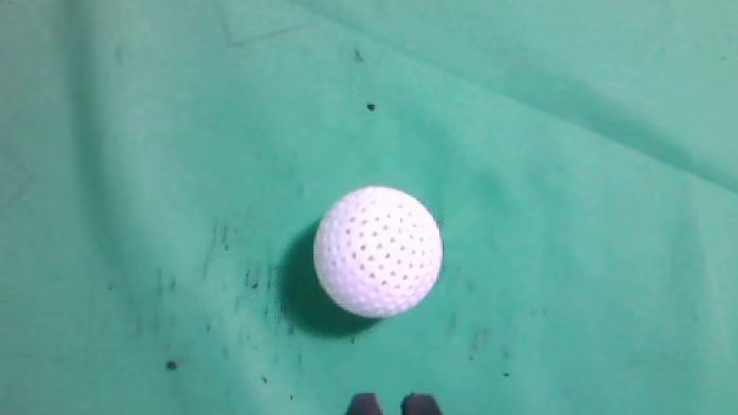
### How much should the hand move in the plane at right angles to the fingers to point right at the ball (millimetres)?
Left by 1 mm, then up by 4 mm

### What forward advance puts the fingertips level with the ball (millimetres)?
61 mm

